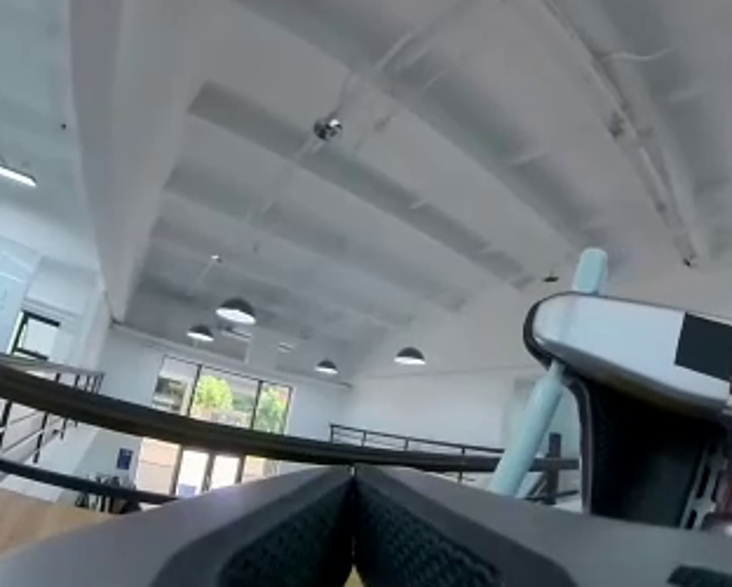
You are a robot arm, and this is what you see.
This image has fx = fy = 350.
The spot at (160, 207) sits 16.6 feet from the camera.
Of the spot at (409, 235) and the spot at (554, 127), nearest the camera position is the spot at (554, 127).
Measured from the camera, the spot at (583, 118) is 8.8 feet away.
Measured from the camera, the spot at (66, 233) is 15.5 feet away.
Looking at the spot at (568, 95) and the spot at (207, 235), the one further back is the spot at (207, 235).
A string stretched from the spot at (409, 235) to the spot at (160, 207) would measure 12.8 feet.
